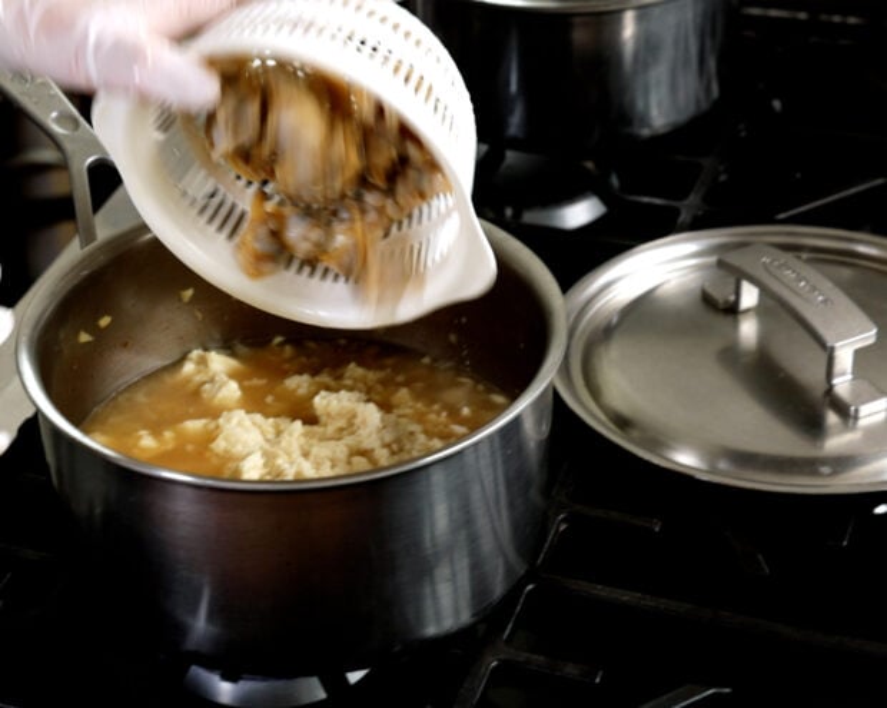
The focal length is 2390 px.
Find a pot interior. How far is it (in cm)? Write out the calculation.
Location: (186, 315)
Opposite edges: (23, 328), (555, 319)
Apparent size = √((555 − 23)² + (328 − 319)²) = 532 px
Real size ≈ 20.3 cm
Depth = focal length × real size / apparent size = 2390 × 20.3 / 532 = 91.2 cm
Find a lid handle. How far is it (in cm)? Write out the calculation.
Location: (809, 312)
Opposite edges: (733, 251), (886, 395)
Apparent size = √((886 − 733)² + (395 − 251)²) = 210 px
Real size ≈ 7.9 cm
Depth = focal length × real size / apparent size = 2390 × 7.9 / 210 = 89.9 cm
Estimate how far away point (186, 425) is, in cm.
89.0
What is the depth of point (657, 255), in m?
0.99
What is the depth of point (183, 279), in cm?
93.7
